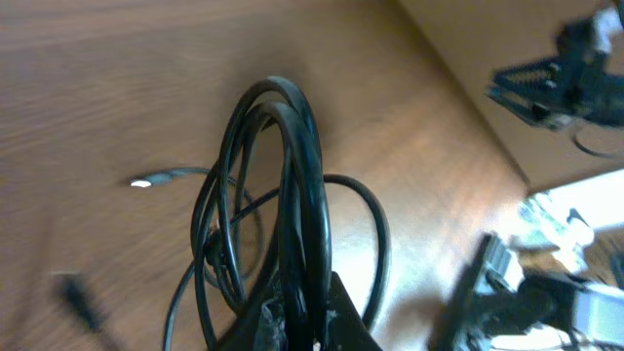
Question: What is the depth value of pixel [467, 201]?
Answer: Pixel [467, 201] has a depth from the camera of 0.665 m.

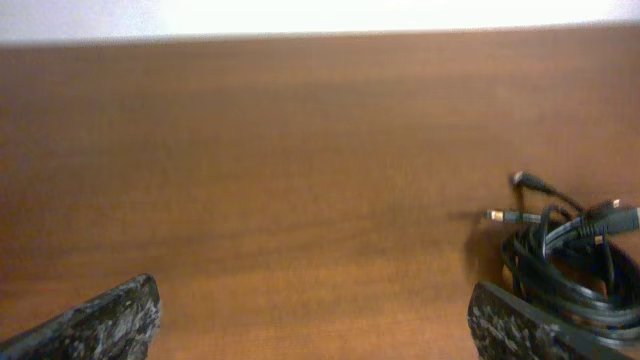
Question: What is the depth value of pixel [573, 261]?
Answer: Pixel [573, 261] has a depth from the camera of 0.284 m.

